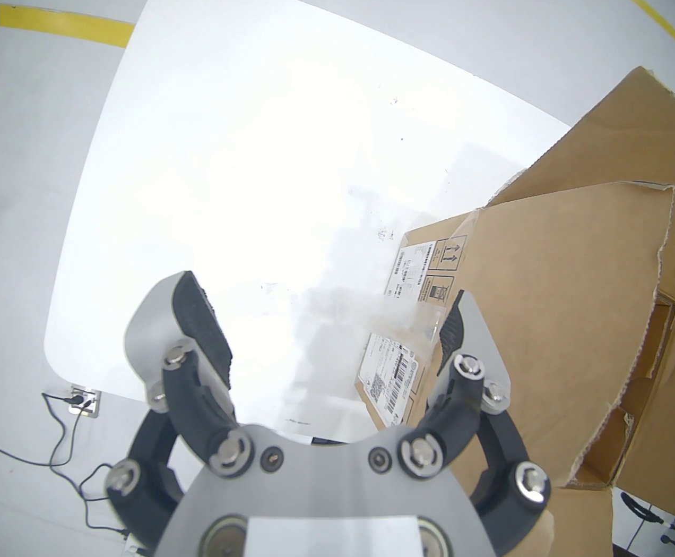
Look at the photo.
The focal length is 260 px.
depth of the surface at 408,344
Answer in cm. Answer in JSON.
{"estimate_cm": 26.1}

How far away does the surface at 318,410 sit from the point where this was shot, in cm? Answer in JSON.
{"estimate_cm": 36.6}

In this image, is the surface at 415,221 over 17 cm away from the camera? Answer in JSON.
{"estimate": true}

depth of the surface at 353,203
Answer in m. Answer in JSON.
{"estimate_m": 0.356}

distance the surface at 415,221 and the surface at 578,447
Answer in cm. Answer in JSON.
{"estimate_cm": 31.2}

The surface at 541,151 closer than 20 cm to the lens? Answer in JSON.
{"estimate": false}

